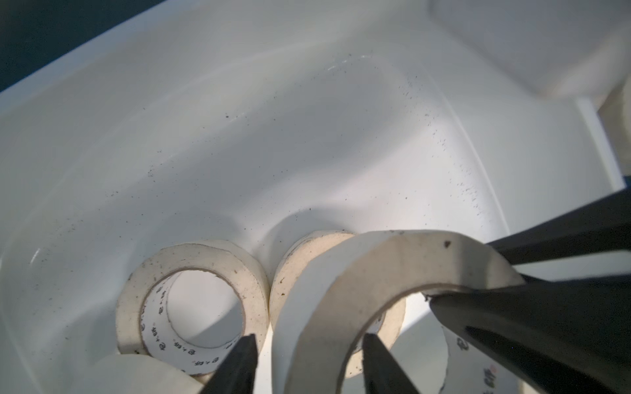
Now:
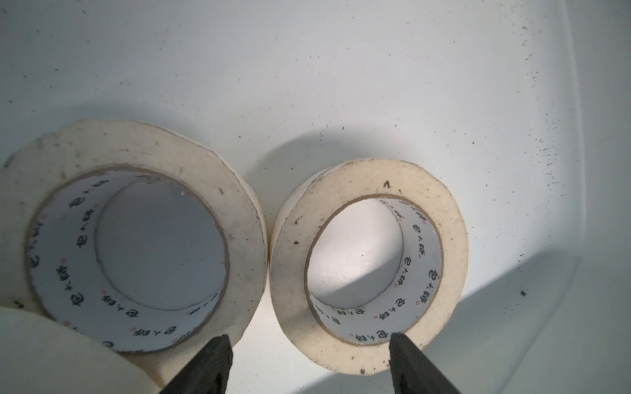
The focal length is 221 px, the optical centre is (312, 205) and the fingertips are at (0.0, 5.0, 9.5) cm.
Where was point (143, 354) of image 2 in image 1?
[202, 375]
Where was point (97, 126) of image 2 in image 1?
[169, 250]
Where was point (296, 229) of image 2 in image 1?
[281, 286]
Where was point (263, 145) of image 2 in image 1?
[260, 231]
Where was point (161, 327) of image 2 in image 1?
[209, 359]
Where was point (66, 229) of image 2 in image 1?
[154, 305]
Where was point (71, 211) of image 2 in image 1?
[157, 295]
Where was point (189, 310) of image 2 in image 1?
[225, 346]
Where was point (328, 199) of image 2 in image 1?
[298, 265]
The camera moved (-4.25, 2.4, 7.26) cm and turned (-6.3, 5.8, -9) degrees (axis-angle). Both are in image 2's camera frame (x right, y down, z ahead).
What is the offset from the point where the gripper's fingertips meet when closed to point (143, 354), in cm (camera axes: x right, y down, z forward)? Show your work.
Same point in image 1: (202, 375)
Lens distortion: small, but non-square pixels can throw off triangulation
Depth ≈ 9.5 cm
Right of the camera ≈ -7.3 cm
Down from the camera ≈ 6.0 cm
From the fingertips = (right, down, depth) - fingertips = (-7.3, 6.0, 9.5) - (0.0, 5.0, 9.5) = (-7.3, 1.0, 0.0) cm
Would the fingertips close on that exact spot? no
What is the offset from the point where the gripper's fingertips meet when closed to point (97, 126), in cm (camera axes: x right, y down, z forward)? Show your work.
Same point in image 1: (169, 250)
Lens distortion: small, but non-square pixels can throw off triangulation
Depth ≈ 8.4 cm
Right of the camera = (x - centre x) * depth / focal length = (97 - 312) * 8.4 / 221 = -8.2 cm
Down from the camera = (y - centre y) * depth / focal length = (126 - 205) * 8.4 / 221 = -3.0 cm
From the fingertips = (right, down, depth) - fingertips = (-8.2, -3.0, 8.4) - (0.0, 5.0, 9.5) = (-8.2, -8.0, -1.1) cm
Would the fingertips close on that exact spot? no
